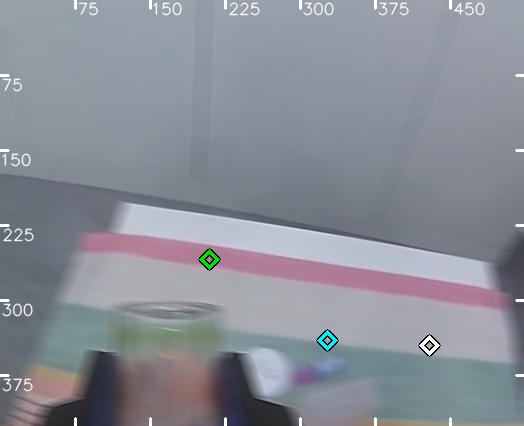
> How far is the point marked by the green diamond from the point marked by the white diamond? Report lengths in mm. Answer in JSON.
{"value_mm": 305}
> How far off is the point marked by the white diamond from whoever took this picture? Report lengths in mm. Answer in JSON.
{"value_mm": 552}
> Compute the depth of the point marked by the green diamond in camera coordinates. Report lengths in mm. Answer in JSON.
{"value_mm": 561}
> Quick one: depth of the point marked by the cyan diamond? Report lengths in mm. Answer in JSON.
{"value_mm": 527}
